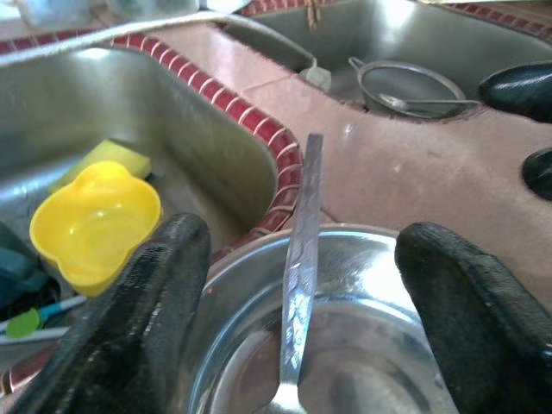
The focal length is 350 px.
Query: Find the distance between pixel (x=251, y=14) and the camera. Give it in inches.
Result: The camera is 18.6in from pixel (x=251, y=14).
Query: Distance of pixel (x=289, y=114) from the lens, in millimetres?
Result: 275mm, roughly.
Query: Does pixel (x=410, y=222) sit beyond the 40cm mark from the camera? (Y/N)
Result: N
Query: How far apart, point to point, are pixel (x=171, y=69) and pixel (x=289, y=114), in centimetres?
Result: My estimate is 14.2cm.
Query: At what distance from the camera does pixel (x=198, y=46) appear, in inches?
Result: 14.2in from the camera.
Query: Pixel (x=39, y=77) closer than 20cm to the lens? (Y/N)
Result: N
